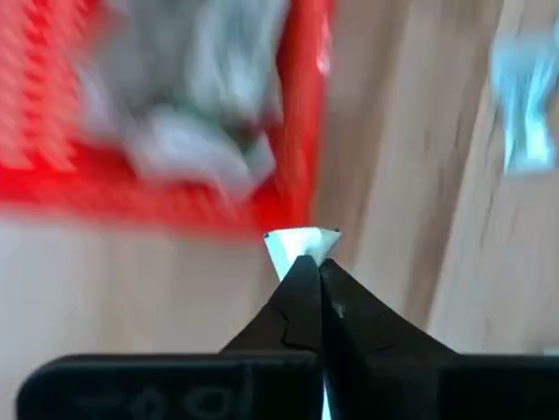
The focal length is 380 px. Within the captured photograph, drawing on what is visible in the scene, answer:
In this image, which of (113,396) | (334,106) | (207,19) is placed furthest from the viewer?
(334,106)

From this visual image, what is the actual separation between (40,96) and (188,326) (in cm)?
11.5

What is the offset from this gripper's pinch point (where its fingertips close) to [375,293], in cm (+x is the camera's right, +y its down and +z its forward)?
(3.5, 2.0, 7.3)

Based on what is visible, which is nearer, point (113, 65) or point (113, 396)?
point (113, 396)

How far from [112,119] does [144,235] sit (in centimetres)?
5.2

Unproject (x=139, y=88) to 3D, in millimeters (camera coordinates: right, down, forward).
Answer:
(-57, -49, 154)

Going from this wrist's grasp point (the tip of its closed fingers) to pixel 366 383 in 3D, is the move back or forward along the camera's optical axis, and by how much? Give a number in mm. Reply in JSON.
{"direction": "back", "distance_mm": 49}

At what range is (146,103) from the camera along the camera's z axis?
0.507ft

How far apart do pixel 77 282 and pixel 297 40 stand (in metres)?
0.14

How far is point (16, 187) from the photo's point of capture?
129mm

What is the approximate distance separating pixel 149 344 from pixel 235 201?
8.6 cm

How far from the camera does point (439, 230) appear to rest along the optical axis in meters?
0.18

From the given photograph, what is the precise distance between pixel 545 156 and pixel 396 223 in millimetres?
78

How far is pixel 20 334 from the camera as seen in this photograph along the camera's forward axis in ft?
0.57

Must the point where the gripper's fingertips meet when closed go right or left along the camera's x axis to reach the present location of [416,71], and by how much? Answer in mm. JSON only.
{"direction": "right", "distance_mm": 51}

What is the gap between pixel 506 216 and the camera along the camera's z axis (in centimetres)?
18.2

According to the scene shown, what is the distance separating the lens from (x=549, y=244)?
0.18m

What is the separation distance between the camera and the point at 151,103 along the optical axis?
154 mm

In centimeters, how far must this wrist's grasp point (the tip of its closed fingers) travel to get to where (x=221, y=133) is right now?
7.3

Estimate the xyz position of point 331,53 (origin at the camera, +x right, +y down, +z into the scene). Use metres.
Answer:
(0.023, -0.071, 0.171)

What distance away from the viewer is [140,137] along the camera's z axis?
0.505ft

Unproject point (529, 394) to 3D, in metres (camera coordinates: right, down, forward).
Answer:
(0.024, 0.018, 0.035)

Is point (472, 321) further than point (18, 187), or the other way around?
point (472, 321)

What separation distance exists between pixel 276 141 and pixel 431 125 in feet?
0.25

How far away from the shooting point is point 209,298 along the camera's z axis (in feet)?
0.59

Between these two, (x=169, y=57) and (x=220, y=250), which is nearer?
(x=169, y=57)

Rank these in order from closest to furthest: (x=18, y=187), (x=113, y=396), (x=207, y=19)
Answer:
1. (x=113, y=396)
2. (x=18, y=187)
3. (x=207, y=19)
